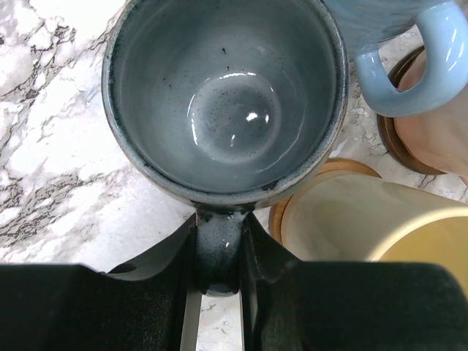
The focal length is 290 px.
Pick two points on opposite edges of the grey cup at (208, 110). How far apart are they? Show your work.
Real span: about 9.2 cm
Edge pixels: (106, 110), (344, 110)
Apparent span = 344 - 106 = 238 px
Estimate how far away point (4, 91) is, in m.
0.17
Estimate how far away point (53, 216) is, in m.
0.19
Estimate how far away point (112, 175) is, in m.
0.19
